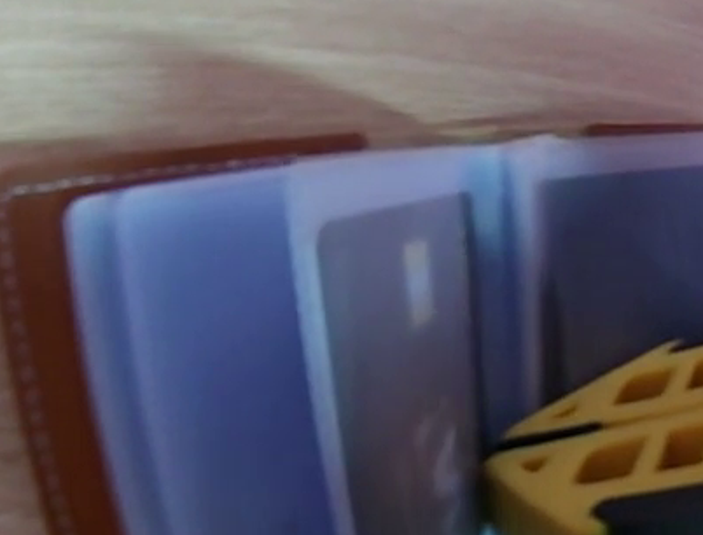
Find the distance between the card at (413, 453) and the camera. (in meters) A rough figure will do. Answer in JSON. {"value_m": 0.09}
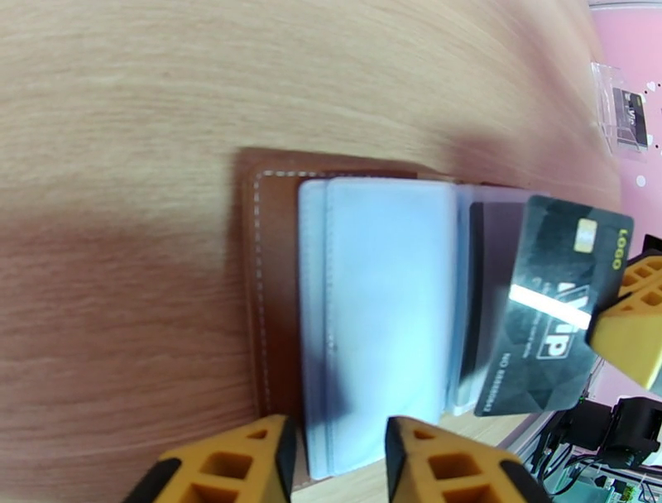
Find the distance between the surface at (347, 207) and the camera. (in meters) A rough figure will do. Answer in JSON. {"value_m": 0.09}
